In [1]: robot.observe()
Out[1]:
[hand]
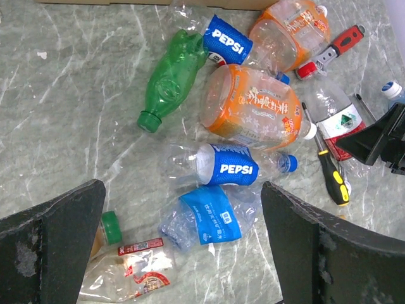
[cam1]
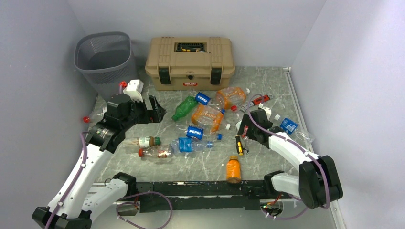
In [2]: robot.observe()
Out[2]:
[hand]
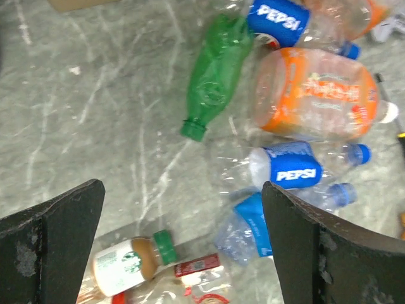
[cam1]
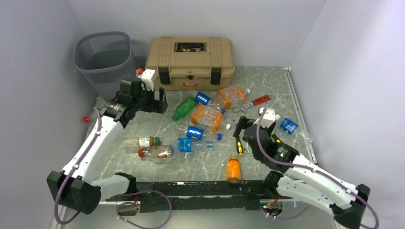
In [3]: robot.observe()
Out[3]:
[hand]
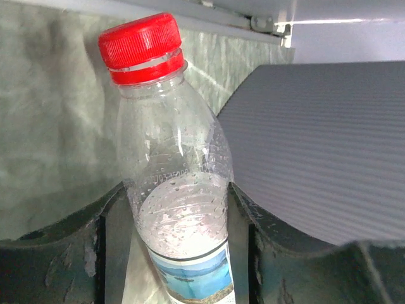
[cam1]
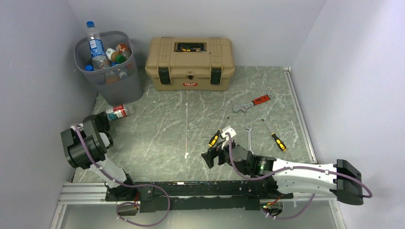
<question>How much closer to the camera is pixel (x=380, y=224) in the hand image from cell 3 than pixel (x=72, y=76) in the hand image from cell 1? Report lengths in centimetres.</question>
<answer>21.0 cm</answer>
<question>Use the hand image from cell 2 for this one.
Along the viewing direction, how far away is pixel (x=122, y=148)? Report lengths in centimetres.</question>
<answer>Roughly 35.5 cm</answer>
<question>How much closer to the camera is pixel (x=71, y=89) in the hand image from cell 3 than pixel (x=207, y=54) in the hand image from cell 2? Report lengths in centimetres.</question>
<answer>21.5 cm</answer>
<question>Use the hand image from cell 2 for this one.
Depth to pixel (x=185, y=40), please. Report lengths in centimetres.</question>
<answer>Roughly 37.7 cm</answer>
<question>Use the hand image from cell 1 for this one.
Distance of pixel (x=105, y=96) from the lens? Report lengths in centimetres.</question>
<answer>Roughly 38.9 cm</answer>
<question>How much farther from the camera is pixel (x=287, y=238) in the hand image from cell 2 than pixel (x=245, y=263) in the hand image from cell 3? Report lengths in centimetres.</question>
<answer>2.4 cm</answer>
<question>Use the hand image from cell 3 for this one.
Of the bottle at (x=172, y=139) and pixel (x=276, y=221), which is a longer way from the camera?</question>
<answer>The bottle at (x=172, y=139)</answer>
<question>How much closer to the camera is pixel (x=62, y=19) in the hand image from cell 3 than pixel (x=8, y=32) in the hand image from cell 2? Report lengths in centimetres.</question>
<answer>22.7 cm</answer>
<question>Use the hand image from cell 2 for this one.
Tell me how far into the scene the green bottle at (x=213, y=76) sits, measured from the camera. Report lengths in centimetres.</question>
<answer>Roughly 32.9 cm</answer>
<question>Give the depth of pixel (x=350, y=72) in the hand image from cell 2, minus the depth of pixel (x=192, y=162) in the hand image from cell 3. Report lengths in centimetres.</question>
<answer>22.9 cm</answer>
